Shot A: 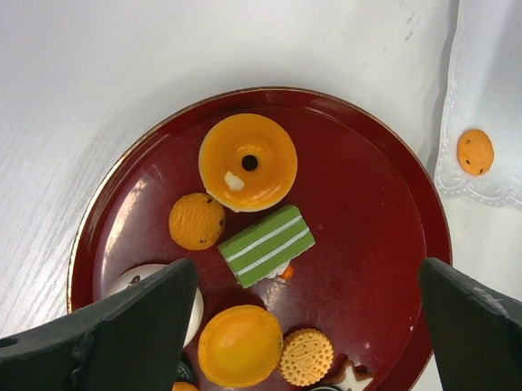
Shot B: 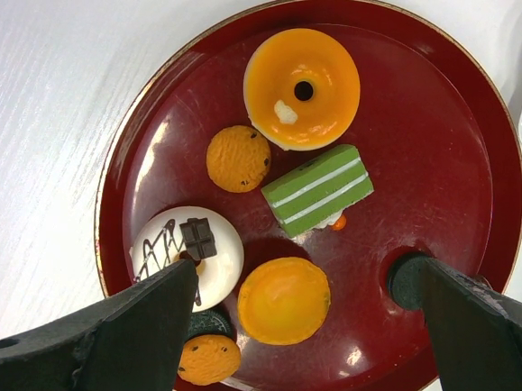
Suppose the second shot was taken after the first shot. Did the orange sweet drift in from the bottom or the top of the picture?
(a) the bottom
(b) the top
(b)

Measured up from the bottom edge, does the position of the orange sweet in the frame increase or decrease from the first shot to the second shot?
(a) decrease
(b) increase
(a)

